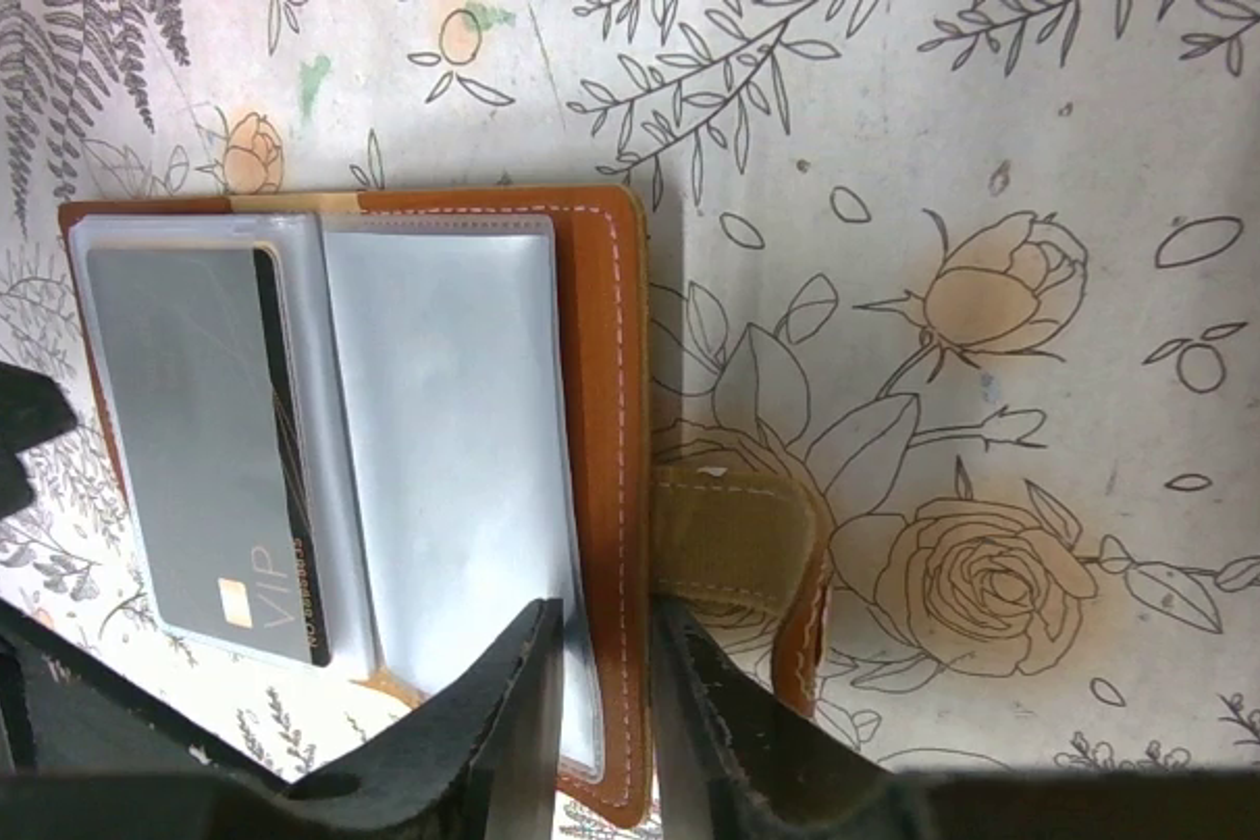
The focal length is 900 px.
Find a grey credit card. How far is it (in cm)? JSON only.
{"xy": [196, 354], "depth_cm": 17.9}
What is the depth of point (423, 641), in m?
0.179
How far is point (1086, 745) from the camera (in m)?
0.120
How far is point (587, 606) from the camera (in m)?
0.150
